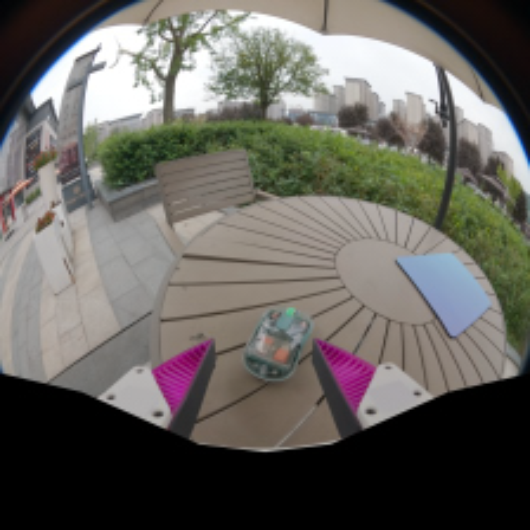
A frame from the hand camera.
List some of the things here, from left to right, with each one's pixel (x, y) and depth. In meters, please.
1. brown slatted chair: [197, 185], 0.882 m
2. green tree: [348, 117], 4.652 m

